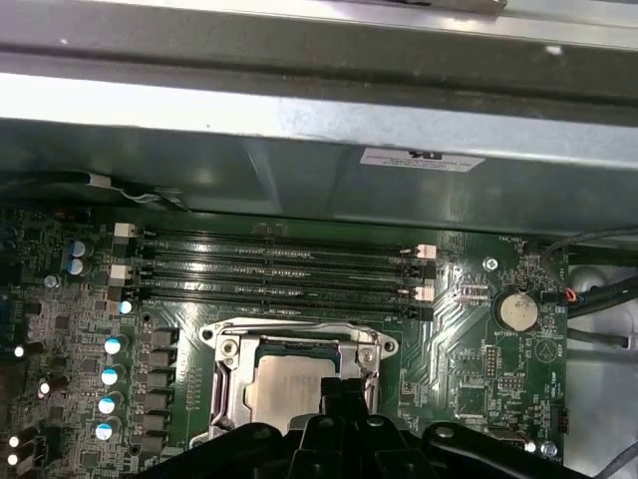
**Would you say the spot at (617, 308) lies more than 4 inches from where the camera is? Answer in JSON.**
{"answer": true}

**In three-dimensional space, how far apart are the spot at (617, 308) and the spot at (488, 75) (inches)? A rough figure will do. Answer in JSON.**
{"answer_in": 9}

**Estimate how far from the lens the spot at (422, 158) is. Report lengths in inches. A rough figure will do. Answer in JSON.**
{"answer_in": 4}

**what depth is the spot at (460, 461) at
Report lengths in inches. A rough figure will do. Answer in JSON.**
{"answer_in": 4}

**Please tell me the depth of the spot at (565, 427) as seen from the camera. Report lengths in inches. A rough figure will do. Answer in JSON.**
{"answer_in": 8}

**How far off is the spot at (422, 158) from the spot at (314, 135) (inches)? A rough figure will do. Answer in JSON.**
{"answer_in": 2}

